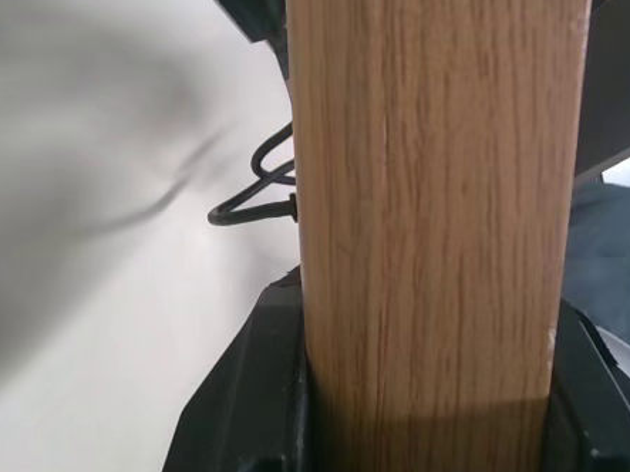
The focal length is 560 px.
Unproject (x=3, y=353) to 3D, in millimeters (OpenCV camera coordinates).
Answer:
(-86, 33, 160)

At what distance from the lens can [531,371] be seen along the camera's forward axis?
6.2cm

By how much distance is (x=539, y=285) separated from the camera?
60 millimetres

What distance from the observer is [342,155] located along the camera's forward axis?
0.197 ft

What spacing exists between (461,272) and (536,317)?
0.033 feet

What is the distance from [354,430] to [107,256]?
0.17 meters

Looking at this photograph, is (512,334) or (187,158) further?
(187,158)

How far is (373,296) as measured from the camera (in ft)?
0.20

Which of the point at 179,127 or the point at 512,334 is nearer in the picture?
the point at 512,334

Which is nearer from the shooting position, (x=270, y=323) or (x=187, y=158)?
(x=270, y=323)

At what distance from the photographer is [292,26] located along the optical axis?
0.207 ft

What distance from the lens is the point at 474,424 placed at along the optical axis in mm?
64

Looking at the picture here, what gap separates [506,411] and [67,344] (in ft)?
0.52

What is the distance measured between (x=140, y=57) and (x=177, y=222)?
3.18 inches

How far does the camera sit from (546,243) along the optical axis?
60mm

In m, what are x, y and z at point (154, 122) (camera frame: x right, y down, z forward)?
(-0.076, -0.054, 0.271)

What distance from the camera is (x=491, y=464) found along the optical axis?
65mm

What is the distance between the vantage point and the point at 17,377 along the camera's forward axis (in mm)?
162

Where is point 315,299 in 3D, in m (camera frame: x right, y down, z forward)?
(0.000, 0.007, 0.065)

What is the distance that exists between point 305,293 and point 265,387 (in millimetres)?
12
